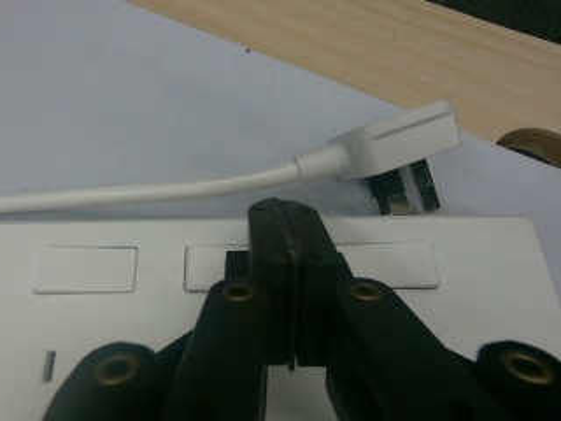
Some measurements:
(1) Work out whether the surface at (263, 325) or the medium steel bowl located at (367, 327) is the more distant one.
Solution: I can't tell, because I don't see any medium steel bowl.
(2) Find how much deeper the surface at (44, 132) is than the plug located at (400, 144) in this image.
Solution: About 3.2 cm.
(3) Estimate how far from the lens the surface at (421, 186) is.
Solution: About 14.1 cm.
